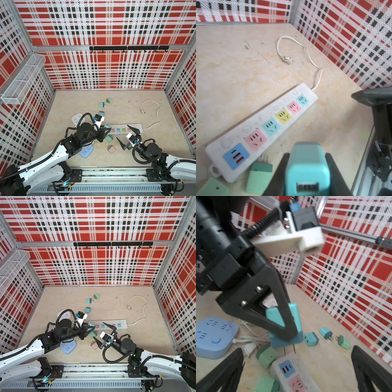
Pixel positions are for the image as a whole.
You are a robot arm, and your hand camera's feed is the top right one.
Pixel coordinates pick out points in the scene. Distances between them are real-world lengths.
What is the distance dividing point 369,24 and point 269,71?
505 mm

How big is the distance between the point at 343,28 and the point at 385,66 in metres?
0.282

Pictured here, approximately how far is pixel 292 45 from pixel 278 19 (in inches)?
10.05

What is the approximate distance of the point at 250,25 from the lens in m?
0.559

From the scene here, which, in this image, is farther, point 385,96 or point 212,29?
point 212,29

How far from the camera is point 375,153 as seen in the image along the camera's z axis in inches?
13.33

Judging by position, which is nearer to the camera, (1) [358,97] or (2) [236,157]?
(1) [358,97]

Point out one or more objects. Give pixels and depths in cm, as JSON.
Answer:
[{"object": "green plug", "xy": [258, 177], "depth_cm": 22.3}, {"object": "teal plug", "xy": [307, 168], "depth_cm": 6.3}]

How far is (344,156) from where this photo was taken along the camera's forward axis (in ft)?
1.049

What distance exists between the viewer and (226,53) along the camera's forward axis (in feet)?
1.353

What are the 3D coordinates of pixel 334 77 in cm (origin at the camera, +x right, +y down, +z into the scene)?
(20.1, -9.5, 53.3)

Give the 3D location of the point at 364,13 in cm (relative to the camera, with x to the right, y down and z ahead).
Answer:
(33.1, -36.9, 48.1)

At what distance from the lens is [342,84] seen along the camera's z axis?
0.521m

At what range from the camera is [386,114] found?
0.137 meters

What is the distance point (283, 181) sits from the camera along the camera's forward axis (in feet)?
0.224

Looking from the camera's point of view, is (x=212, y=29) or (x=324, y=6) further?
(x=324, y=6)

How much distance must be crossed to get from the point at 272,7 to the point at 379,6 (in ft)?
1.754

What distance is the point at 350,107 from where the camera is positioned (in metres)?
0.448
